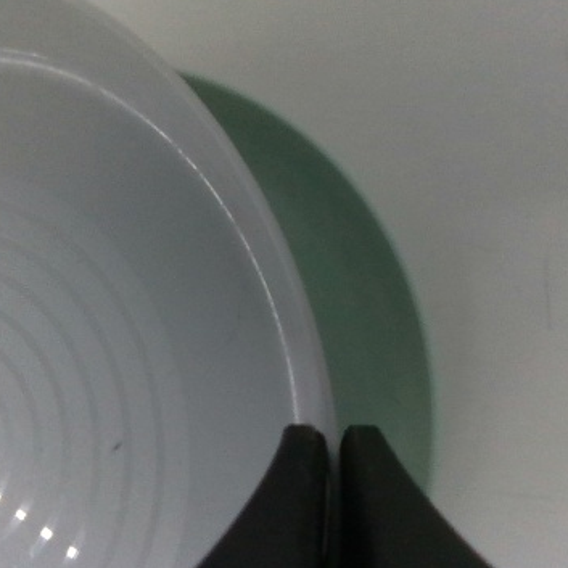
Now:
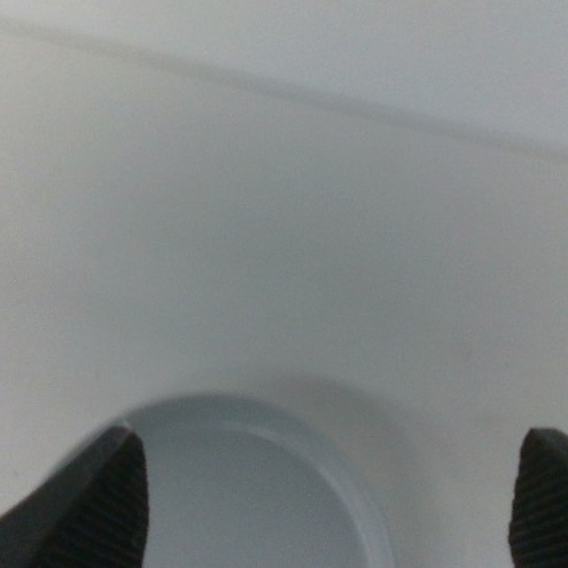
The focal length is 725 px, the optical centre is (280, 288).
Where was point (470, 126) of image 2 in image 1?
out of view
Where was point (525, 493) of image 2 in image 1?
on the gripper
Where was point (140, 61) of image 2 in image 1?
out of view
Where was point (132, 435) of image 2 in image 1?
on the gripper
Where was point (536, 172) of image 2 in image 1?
out of view
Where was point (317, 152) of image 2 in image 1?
out of view
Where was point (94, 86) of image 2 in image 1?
out of view
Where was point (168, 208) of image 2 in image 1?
out of view
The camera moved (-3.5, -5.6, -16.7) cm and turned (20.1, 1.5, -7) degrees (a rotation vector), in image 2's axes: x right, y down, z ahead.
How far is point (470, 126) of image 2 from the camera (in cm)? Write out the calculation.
Same point in image 1: out of view, so can't triangulate
Depth ≈ 45.5 cm
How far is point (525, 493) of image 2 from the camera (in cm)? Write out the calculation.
Same point in image 1: it moves with the camera, so can't triangulate
Depth ≈ 11.3 cm
